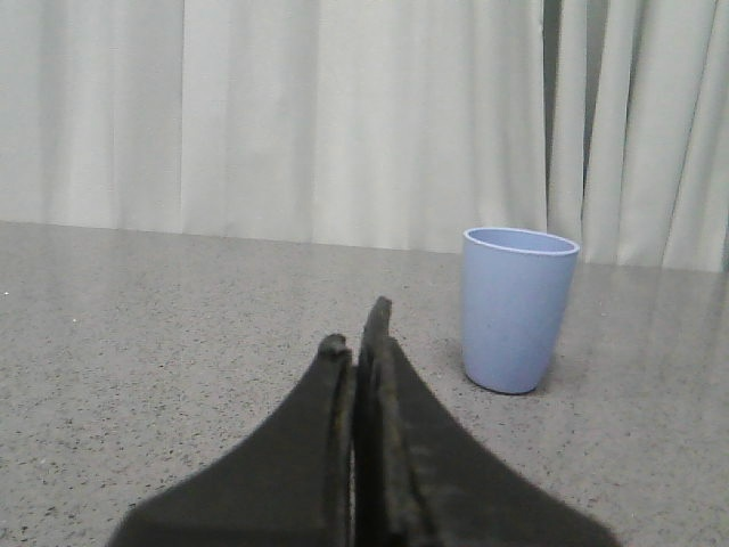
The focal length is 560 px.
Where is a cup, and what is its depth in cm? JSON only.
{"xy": [517, 270], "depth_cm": 36.4}
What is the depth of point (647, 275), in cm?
79.0
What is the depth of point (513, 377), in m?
0.390
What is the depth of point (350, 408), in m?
0.105
